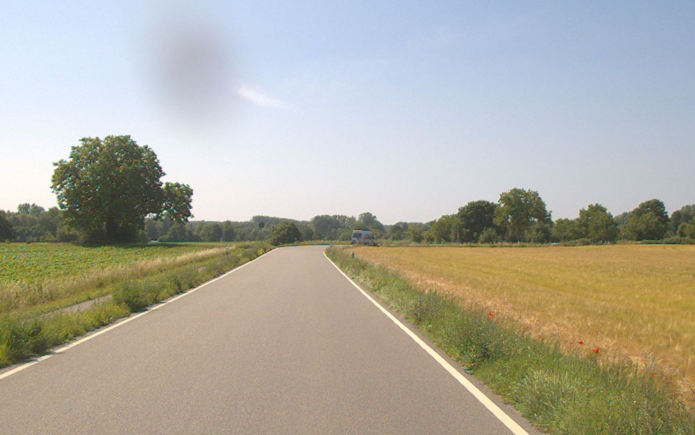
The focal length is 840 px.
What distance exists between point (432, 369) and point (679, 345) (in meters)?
5.09

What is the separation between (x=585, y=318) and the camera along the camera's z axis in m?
17.7

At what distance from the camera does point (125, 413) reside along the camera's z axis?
7501 millimetres

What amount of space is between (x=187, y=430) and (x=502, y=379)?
3.70 m

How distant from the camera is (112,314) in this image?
16.7 m

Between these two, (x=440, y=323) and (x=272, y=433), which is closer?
(x=272, y=433)

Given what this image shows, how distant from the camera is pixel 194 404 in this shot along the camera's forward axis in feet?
25.9

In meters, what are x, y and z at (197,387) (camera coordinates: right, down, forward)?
(-1.57, 1.70, 8.76)

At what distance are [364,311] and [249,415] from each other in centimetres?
1167

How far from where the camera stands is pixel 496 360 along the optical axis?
32.1 ft

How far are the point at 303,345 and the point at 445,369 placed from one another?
289 centimetres

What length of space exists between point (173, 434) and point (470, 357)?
4.95m

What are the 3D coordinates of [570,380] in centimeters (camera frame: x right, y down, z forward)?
(209, 145, 784)

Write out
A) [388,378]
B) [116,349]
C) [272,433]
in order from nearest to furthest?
[272,433] < [388,378] < [116,349]

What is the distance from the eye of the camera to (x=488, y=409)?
781cm

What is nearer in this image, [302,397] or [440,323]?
[302,397]

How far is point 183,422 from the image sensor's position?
7090 millimetres

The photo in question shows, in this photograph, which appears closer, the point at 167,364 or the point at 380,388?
the point at 380,388

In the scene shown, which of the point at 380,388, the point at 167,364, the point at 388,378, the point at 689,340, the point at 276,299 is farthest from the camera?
the point at 276,299

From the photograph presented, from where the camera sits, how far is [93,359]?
11.1 metres

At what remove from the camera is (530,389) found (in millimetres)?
7992

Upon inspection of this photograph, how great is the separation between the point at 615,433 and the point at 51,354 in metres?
8.48

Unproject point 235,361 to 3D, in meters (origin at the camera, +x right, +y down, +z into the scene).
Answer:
(-1.43, 1.75, 10.69)
